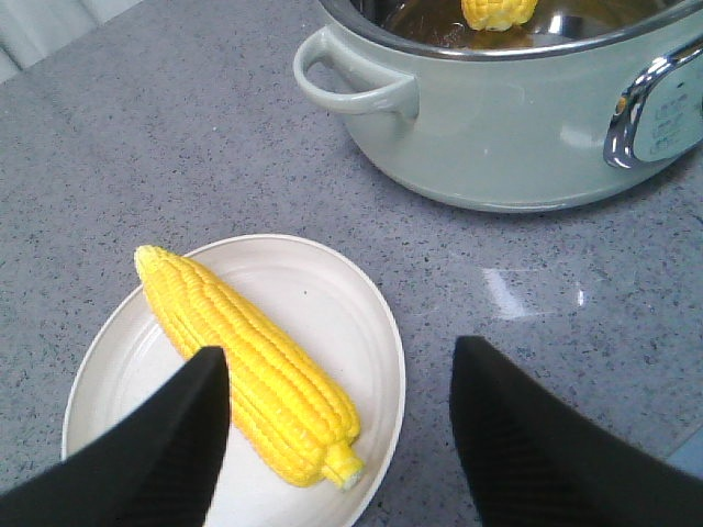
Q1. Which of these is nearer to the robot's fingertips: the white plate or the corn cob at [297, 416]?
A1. corn cob

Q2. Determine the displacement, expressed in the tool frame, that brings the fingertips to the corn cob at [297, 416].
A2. 1.8 cm to the left; 10.4 cm down; 11.3 cm forward

